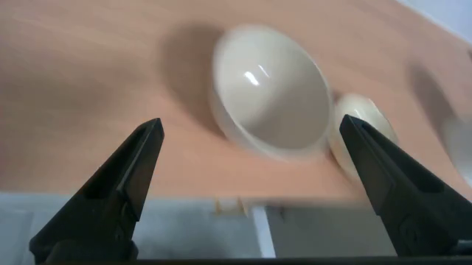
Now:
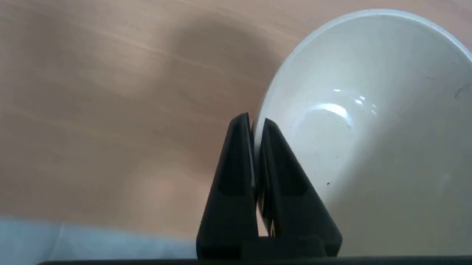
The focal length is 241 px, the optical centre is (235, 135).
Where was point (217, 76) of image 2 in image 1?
[203, 75]
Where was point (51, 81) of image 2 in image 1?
[87, 90]
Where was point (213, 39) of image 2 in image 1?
[195, 46]
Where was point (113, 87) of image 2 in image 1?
[132, 91]
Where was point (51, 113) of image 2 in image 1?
[94, 114]
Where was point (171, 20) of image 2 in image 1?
[162, 34]
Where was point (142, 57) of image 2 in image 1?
[147, 66]
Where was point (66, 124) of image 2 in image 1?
[105, 121]
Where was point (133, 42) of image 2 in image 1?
[137, 54]
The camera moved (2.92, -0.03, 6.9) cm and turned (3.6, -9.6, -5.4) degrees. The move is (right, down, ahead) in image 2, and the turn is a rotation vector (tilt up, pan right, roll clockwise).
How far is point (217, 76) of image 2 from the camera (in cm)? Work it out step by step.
Match in image 1: (203, 75)
Lens distortion: small
With the camera's turn undone = (203, 75) rotated by (-3.6, 9.6, 5.4) degrees = (249, 90)
Disparity in x = 249 - 217 = 32 px
Pixels from centre = 249 - 235 = 14 px
Depth = (focal length * move right - pixels from centre * move ahead) / disparity = (241 * 2.92 - 14 * 6.9) / 32 = (703.72 - 96.6) / 32 = 607.12 / 32 = 19.0 cm
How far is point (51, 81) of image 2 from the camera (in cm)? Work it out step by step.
Match in image 1: (87, 90)
Lens distortion: small
With the camera's turn undone = (87, 90) rotated by (-3.6, 9.6, 5.4) degrees = (143, 98)
Disparity in x = 143 - 51 = 92 px
Pixels from centre = 143 - 235 = -92 px
Depth = (focal length * move right - pixels from centre * move ahead) / disparity = (241 * 2.92 - (-92) * 6.9) / 92 = (703.72 - (-634.8)) / 92 = 1338.52 / 92 = 14.5 cm
